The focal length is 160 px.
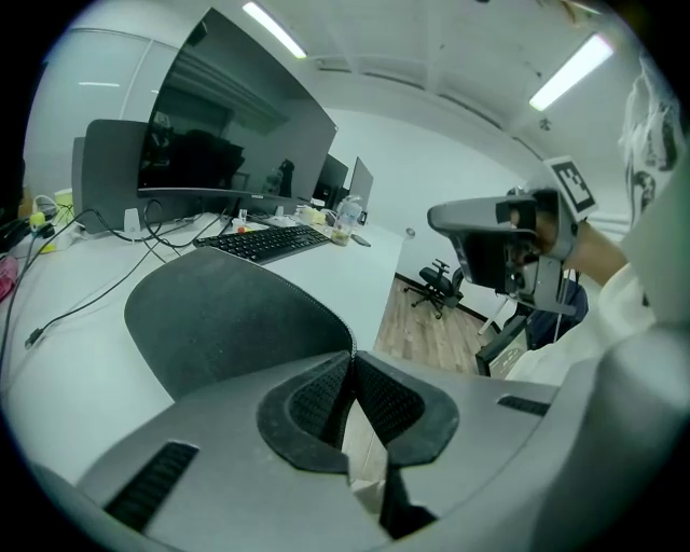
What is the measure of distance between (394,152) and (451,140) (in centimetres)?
99.5

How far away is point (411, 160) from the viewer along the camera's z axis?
87.46 inches

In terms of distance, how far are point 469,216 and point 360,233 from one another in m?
0.950

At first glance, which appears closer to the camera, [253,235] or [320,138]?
[253,235]

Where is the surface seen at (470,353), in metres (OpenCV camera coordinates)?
(1.388, 0.903, 1.489)

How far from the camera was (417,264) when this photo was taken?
259.7 centimetres

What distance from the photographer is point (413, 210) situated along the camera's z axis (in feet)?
7.927

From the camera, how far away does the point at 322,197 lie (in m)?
1.225

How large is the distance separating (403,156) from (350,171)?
919mm

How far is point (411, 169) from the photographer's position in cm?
226.5

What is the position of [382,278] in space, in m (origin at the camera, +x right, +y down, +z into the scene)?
(0.102, 0.015, 0.485)

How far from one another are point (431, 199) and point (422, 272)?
1.216 meters

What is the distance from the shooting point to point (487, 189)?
196.8 cm

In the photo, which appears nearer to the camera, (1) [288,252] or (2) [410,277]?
(1) [288,252]

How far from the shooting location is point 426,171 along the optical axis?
220.5cm

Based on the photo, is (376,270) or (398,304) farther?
(398,304)

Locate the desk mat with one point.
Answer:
[220,318]

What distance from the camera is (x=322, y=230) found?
754mm
